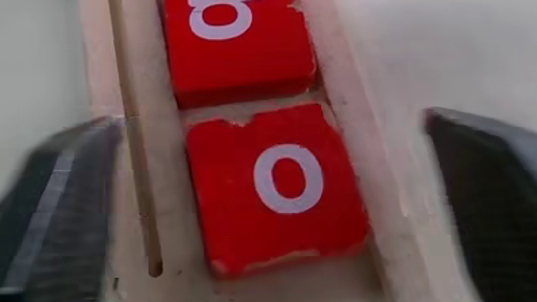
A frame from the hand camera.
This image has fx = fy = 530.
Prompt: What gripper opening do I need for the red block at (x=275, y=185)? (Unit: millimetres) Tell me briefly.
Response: roughly 31 mm

